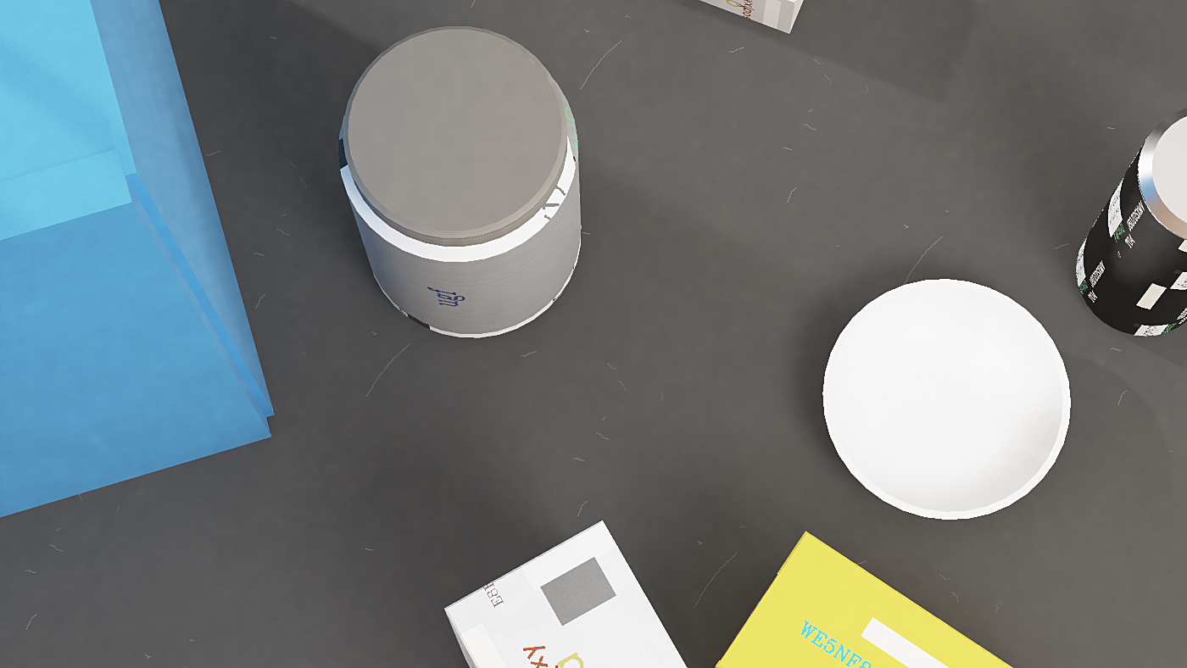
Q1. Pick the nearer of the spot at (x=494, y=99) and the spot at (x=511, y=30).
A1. The spot at (x=494, y=99), I think.

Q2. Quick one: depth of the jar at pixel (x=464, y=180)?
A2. 90.3 cm, roughly.

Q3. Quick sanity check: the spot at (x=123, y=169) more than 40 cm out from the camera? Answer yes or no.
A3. yes

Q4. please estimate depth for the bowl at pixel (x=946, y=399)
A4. The camera is 101.4 cm from the bowl at pixel (x=946, y=399).

